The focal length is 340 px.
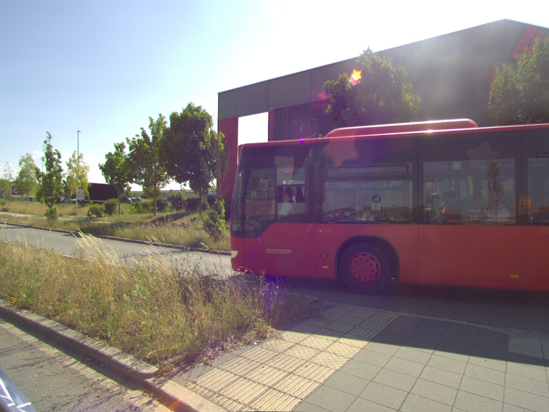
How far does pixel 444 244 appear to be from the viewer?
5602 mm

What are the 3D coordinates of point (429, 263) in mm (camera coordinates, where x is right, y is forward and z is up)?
(2698, 6042, -981)

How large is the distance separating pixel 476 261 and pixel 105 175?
3072cm

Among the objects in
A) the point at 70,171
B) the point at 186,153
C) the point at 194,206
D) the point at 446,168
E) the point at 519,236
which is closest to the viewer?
the point at 519,236

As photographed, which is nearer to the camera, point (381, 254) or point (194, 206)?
point (381, 254)

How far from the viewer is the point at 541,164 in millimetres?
7210

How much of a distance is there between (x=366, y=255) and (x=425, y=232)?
3.31 feet

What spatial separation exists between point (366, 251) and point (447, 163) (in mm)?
3079

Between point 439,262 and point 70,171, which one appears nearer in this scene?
point 439,262

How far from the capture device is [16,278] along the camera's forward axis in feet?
20.6

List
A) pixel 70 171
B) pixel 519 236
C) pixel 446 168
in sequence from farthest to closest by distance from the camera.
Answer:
pixel 70 171 > pixel 446 168 > pixel 519 236

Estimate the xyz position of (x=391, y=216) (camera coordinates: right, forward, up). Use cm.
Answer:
(202, 597, -17)

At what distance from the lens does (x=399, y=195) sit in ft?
19.9

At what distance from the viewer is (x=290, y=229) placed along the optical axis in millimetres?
6254

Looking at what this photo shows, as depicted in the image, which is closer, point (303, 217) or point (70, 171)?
point (303, 217)

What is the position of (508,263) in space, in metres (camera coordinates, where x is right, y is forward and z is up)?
(3.62, 5.37, -0.86)

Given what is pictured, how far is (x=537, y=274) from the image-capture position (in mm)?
5242

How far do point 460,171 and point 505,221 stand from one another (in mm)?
2437

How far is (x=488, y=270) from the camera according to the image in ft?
17.7

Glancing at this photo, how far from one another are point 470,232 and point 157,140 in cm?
2608

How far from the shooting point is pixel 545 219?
5.31 metres

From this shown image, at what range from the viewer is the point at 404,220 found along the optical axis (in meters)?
5.94

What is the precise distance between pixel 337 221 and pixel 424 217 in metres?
1.77
